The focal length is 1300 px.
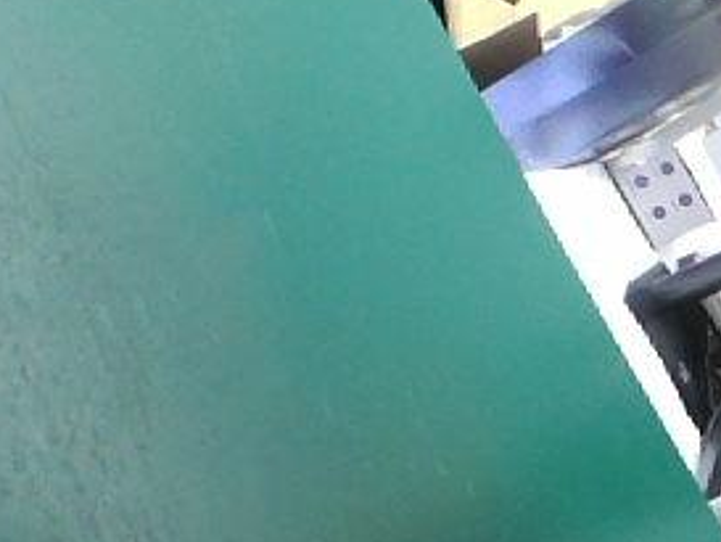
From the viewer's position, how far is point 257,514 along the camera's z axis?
438mm

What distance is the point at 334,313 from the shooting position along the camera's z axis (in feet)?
1.767

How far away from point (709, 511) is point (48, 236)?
545 millimetres

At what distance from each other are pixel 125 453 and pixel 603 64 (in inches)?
41.35

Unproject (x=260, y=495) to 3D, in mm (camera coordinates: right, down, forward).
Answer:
(-34, 74, 442)

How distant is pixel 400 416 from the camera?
54.9cm

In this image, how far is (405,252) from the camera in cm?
62.5

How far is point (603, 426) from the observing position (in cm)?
74.2

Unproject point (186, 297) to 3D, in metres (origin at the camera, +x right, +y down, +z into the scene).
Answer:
(-0.061, 0.009, 0.454)

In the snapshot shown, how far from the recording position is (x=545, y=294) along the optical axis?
0.759m

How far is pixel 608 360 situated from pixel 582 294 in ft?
0.140

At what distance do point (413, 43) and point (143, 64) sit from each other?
0.292 m

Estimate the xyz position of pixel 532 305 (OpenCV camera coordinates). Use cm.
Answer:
(9.3, 1.8, 73.0)

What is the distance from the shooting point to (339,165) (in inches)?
23.81

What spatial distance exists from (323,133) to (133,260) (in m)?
0.187

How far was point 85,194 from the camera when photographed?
430mm

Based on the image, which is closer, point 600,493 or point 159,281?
point 159,281

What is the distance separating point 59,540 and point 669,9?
1.091 m

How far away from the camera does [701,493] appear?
0.829m
